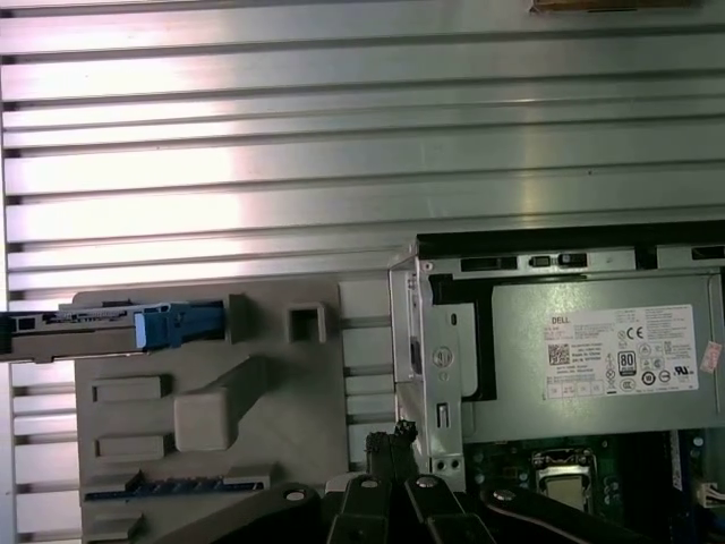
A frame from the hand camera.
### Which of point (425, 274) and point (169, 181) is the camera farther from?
point (169, 181)

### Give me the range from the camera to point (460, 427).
about 204 millimetres

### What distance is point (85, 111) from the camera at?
about 375 millimetres

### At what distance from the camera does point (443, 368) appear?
about 204 millimetres

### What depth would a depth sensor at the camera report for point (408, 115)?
about 379 millimetres

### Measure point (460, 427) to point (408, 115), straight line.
about 271 millimetres

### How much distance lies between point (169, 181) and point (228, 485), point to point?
about 248 millimetres

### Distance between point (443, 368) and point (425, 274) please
about 44 millimetres

